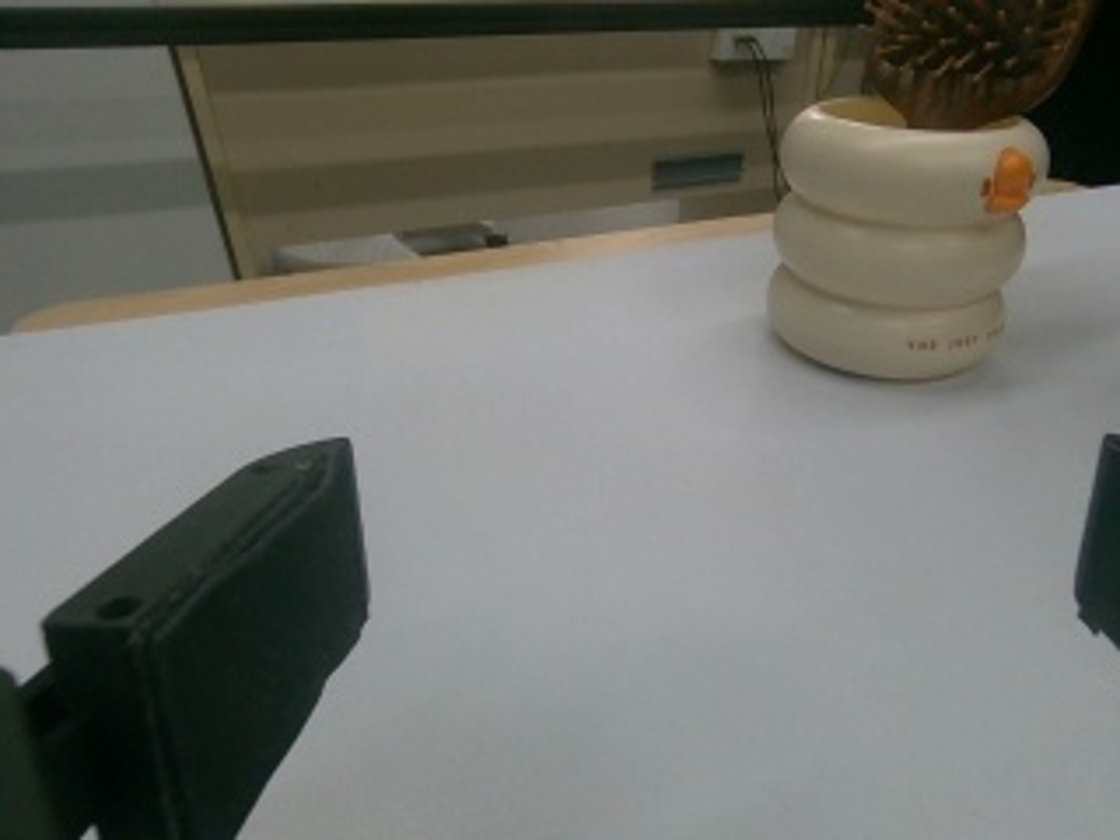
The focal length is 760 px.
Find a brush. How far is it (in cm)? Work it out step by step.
Location: (967, 61)
Endpoints: (866, 64), (1069, 64)
Span in pixels = 1069 - 866 = 203 px
Physical span ≈ 7.5 cm
Distance = focal length * physical span / span in pixels = 760 * 7.5 / 203 = 28.1 cm
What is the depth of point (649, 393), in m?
0.307
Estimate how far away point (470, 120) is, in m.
1.360
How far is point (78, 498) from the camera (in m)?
0.243
